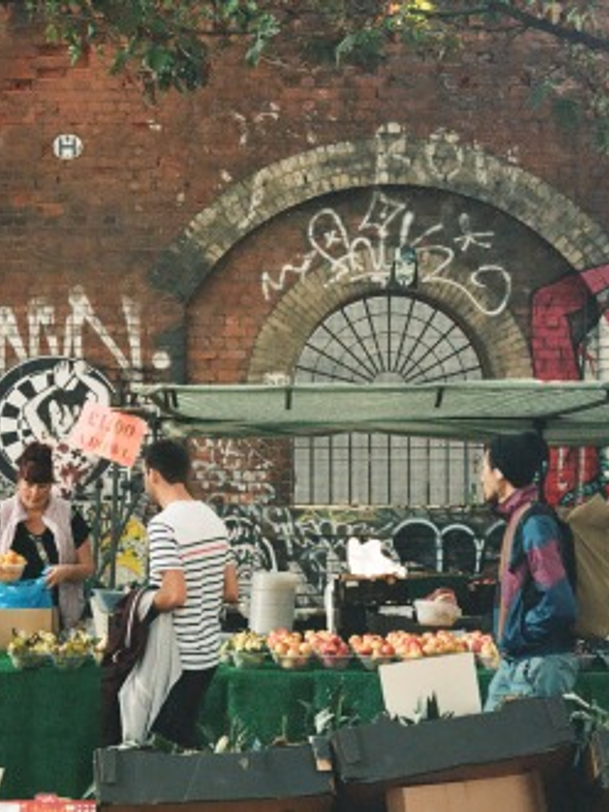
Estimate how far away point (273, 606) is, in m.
10.52
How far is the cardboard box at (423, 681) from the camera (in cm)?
625.0
